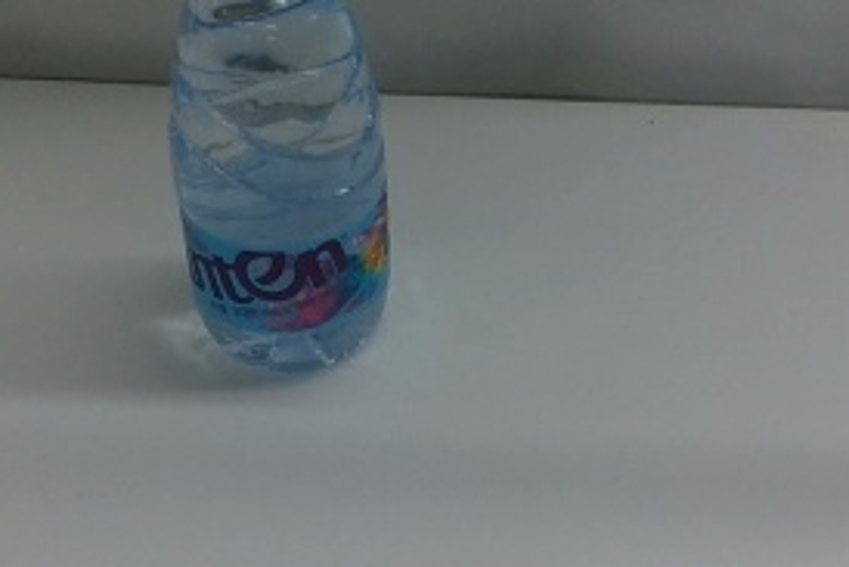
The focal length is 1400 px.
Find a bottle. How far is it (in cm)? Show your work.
Position in the image: (274, 131)
Endpoints: (172, 120), (377, 108)
Apparent size = sqrt((377 - 172)**2 + (120 - 108)**2) = 205 px
True size ~ 6.0 cm
Distance from the camera = focal length * true size / apparent size = 1400 * 6.0 / 205 = 41.0 cm
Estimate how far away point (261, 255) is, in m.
0.42
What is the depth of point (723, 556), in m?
0.41
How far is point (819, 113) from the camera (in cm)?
56.2
